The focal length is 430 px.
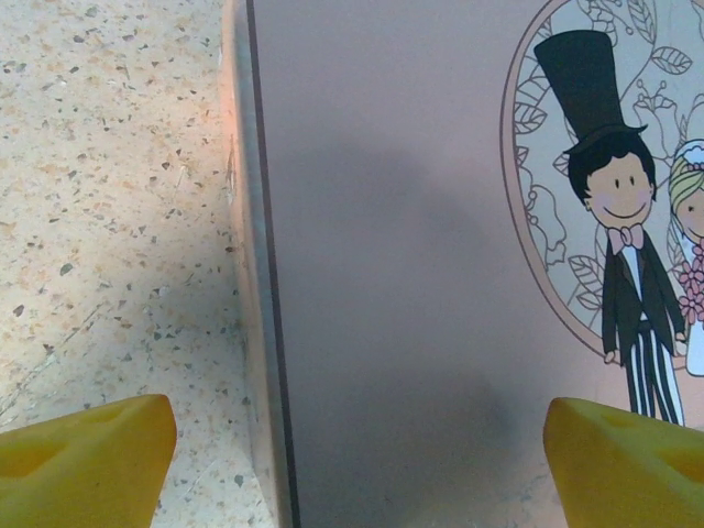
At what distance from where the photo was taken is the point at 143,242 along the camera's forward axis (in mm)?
154

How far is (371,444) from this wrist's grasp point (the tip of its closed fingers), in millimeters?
8

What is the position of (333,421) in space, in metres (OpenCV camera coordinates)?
(-0.004, 0.031, 0.085)

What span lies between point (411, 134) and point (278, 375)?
5.9 cm

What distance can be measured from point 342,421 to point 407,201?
0.048 meters

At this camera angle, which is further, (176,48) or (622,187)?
(176,48)

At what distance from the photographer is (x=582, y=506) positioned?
3.12 inches

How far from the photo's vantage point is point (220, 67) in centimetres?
16.7

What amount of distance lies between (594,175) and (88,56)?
0.172 meters

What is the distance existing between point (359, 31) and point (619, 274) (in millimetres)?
92

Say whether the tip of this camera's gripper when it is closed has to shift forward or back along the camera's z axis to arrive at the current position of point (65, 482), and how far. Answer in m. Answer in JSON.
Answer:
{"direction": "back", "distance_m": 0.032}

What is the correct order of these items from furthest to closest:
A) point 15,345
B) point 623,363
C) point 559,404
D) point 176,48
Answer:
point 176,48 → point 15,345 → point 623,363 → point 559,404

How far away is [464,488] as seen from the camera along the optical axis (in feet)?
0.306

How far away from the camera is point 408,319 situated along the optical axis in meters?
0.091

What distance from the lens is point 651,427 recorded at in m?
0.074

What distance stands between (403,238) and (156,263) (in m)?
0.103

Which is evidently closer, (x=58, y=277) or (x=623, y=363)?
(x=623, y=363)

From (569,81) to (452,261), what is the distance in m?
0.062

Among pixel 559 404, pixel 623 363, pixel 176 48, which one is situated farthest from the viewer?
pixel 176 48

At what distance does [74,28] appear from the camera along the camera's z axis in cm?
15.1

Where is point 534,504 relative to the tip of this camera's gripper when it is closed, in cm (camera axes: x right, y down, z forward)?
(4.1, 2.1, 0.5)

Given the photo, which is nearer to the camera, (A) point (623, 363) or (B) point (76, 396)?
(A) point (623, 363)

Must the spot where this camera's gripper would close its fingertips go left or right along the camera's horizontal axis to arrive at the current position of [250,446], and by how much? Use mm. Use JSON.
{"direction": "left", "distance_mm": 40}

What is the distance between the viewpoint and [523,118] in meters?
0.106

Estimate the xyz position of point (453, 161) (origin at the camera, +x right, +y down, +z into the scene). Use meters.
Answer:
(0.023, -0.024, 0.098)

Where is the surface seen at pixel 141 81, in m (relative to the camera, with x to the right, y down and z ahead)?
(-0.078, -0.067, 0.157)

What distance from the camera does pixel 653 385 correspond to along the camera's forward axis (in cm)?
11.7
